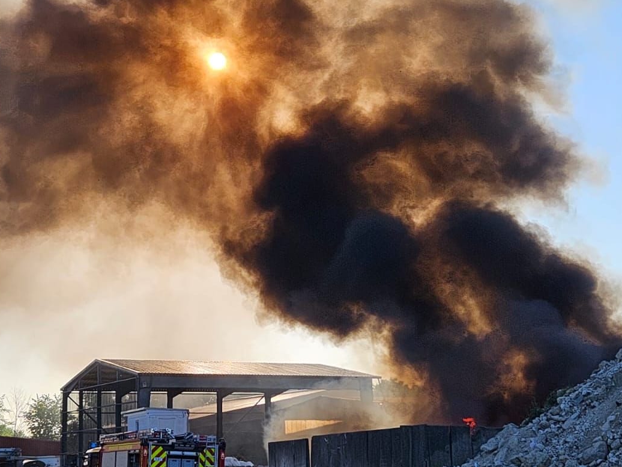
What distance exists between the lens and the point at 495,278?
124 feet

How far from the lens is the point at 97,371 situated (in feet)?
185

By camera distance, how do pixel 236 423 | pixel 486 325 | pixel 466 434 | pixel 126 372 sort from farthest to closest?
pixel 236 423 > pixel 126 372 > pixel 486 325 > pixel 466 434

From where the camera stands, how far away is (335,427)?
5507 cm

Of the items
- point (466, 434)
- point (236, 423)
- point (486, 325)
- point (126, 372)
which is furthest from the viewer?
point (236, 423)

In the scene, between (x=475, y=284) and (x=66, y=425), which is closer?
(x=475, y=284)

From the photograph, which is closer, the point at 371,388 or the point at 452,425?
the point at 452,425

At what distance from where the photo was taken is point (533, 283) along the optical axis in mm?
37834

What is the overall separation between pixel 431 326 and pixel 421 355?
4.09 ft

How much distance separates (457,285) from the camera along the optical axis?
38244mm

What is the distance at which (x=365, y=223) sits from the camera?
3839 cm

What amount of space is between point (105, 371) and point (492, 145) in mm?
28441

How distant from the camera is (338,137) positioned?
40.4 metres

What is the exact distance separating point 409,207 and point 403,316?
182 inches

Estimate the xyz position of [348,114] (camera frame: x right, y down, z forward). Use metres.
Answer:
(1.56, -4.97, 40.76)

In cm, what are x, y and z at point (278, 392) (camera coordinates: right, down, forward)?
(-194, 939, 5730)

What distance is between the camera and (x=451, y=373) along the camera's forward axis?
120 ft

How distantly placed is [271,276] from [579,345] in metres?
12.7

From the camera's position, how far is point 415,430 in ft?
99.6

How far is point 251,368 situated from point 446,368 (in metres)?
22.7

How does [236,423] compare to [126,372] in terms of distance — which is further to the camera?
[236,423]

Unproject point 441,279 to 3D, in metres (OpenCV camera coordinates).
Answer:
(5.13, 1.82, 38.38)

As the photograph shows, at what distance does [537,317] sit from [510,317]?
106cm
